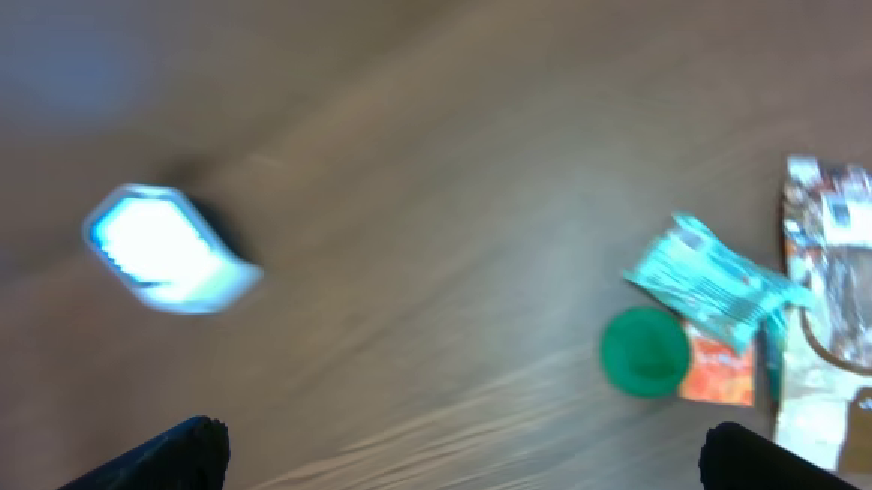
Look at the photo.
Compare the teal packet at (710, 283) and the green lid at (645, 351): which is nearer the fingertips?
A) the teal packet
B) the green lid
B
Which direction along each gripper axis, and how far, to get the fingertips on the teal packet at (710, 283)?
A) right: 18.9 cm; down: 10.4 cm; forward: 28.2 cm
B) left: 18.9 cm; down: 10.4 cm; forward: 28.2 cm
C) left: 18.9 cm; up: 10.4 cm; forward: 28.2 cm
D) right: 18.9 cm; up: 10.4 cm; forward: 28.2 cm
A
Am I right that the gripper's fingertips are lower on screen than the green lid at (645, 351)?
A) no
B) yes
B
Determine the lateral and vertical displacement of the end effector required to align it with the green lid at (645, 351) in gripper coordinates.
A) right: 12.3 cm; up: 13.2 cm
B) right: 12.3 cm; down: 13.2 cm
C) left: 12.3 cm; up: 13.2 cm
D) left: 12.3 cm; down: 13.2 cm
B
